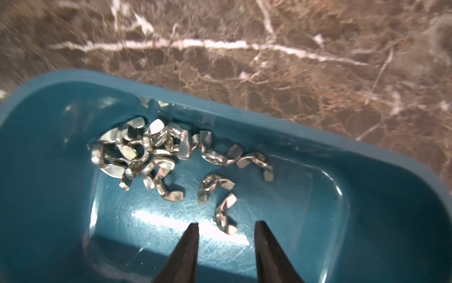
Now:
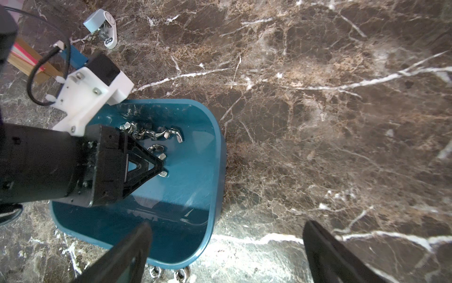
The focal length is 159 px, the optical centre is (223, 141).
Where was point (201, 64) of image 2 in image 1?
[319, 38]
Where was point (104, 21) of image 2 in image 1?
out of view
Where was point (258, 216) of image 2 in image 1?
out of view
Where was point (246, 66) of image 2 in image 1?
[398, 71]
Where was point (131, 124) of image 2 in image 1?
[168, 127]
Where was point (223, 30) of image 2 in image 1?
out of view
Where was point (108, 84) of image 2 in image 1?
moved
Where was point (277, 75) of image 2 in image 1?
[441, 104]
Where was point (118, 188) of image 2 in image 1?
moved
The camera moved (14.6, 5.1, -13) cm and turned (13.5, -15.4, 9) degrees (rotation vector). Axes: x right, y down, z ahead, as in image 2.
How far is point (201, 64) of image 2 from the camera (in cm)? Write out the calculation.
Same point in image 1: (319, 38)
Lens distortion: small, but non-square pixels can throw off triangulation
Estimated depth ≈ 26.2 cm
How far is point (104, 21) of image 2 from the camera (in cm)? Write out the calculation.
Same point in image 1: out of view, so can't triangulate
Estimated depth ≈ 31.7 cm
